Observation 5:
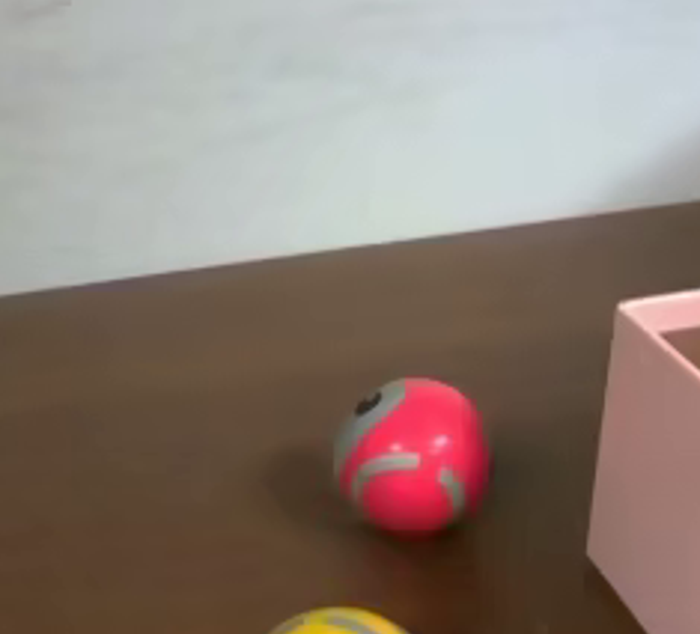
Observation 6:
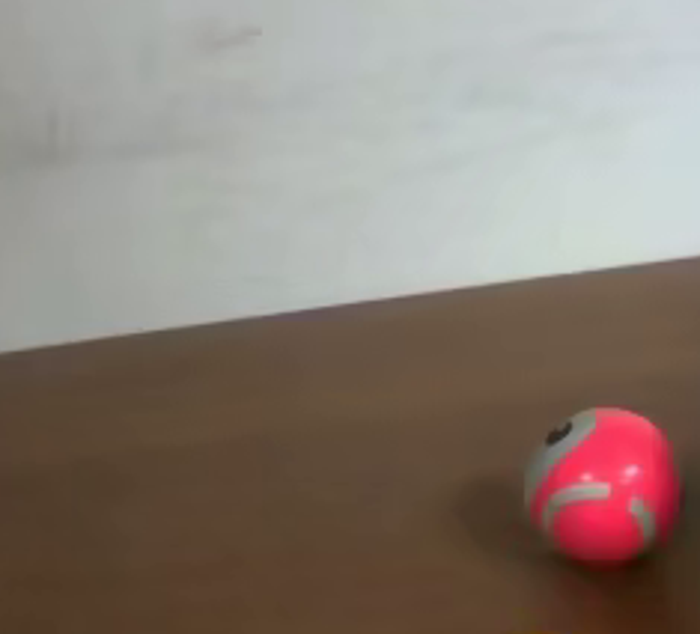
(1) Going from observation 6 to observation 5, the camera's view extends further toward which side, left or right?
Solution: right
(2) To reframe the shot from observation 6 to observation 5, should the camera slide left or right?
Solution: right
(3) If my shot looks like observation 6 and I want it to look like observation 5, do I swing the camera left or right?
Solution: right
